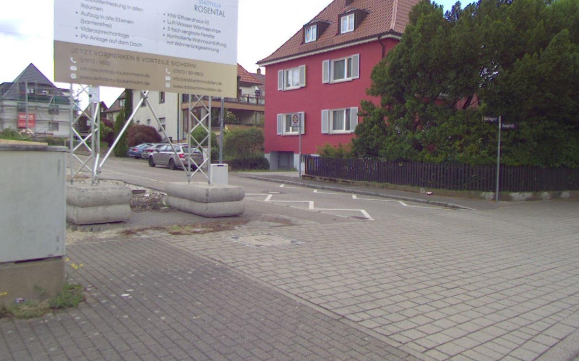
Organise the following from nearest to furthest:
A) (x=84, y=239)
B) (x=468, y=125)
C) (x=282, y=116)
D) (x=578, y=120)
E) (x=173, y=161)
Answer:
(x=84, y=239), (x=468, y=125), (x=578, y=120), (x=173, y=161), (x=282, y=116)

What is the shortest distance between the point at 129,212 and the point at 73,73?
105 inches

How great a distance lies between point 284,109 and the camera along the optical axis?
30607 millimetres

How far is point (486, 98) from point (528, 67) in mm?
1495

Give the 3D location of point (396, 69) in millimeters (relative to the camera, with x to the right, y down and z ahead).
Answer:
(3924, -3968, 17348)

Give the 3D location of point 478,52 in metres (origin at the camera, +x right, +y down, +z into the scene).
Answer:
(6.03, -3.95, 15.24)

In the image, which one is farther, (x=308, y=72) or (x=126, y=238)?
(x=308, y=72)

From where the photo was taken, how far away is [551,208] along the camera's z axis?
46.5 ft

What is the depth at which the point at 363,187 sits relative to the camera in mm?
17632

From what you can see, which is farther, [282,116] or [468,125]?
[282,116]

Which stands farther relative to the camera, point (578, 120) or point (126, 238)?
point (578, 120)

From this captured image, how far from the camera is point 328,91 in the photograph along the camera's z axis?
90.3 ft

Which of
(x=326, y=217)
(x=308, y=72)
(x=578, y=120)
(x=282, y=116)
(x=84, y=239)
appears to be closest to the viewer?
(x=84, y=239)

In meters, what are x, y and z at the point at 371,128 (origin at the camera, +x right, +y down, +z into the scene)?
(3.25, -2.02, 18.94)

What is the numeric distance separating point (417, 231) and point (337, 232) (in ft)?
5.79

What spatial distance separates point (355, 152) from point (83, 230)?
13971 millimetres

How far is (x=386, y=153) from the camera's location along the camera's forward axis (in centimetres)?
1843

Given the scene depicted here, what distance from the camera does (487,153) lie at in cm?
1625

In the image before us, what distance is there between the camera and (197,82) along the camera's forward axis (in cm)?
988

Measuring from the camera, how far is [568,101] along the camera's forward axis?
15444 mm

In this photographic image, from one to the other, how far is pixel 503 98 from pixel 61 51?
13235mm

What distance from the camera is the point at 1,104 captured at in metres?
66.4

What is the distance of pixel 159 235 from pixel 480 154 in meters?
12.5
